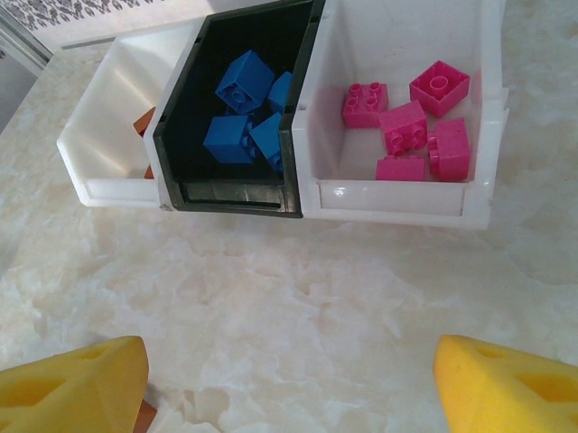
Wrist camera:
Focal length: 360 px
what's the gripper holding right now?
nothing, it's open
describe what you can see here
two yellow gripper fingers are over a marbled surface, with three bins of colored toy bricks in a row beyond them.
Using depth, how far is the containers seen at (397,193) from the point at (339,349)? Measure in m. Reply in plain English.
Around 0.111 metres.
Which is closer to the camera if you compare the containers seen at (397,193) and the point at (91,244)? Reply in plain English.
Closer: the containers seen at (397,193)
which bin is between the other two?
the black one
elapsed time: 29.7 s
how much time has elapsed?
29.7 seconds have elapsed.
Farther one, the point at (215,317) or the point at (77,43)? Reply in plain English.
The point at (77,43).
